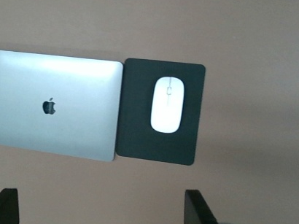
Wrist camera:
I'm wondering how far the laptop near x=52, y=105 is from the spot at x=15, y=122. Answer in m. Number only.
0.100

I'm checking: the laptop near x=52, y=105 further than 0.29 metres from the camera?
yes

In this picture, how far from the camera is the spot at x=15, y=122? Answer in m. Number only.
0.601

Estimate the distance from the camera to the spot at x=115, y=209. Answer in m. Number only.
0.627

At what distance from the camera does the spot at x=25, y=23 appear? Answer in m. Number only.
0.577

